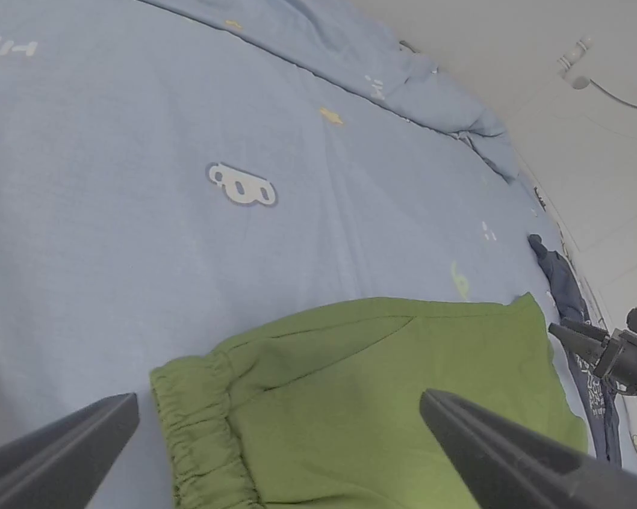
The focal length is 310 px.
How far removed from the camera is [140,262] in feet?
0.450

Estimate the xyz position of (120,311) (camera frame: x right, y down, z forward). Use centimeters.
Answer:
(-8.7, 2.6, 12.0)

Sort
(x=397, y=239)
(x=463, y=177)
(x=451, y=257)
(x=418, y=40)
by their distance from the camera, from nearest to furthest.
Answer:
(x=397, y=239)
(x=451, y=257)
(x=463, y=177)
(x=418, y=40)

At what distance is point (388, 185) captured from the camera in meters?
0.334

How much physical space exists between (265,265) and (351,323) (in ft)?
0.204

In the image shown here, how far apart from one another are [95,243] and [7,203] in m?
0.052

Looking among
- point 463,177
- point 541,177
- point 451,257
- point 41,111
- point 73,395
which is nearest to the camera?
point 73,395

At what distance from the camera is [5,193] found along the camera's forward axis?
0.347 ft

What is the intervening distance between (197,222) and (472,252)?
339mm

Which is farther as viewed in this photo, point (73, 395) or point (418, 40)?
point (418, 40)

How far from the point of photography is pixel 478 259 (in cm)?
38.4

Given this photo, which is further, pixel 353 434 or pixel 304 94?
pixel 304 94

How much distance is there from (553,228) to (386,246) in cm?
96.8

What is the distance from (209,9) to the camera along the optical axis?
0.317 m

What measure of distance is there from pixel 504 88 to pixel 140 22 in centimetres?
149.4

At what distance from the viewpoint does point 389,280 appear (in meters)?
0.247

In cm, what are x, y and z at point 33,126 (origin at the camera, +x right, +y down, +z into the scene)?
(-16.7, -7.7, 13.0)

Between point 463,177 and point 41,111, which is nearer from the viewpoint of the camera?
point 41,111

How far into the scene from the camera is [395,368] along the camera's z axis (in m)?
0.188

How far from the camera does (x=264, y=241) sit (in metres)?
0.192

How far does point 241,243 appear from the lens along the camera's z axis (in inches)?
7.10

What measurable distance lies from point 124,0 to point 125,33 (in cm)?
9.8

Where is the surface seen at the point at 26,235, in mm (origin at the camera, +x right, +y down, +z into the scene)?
(-134, -8, 106)
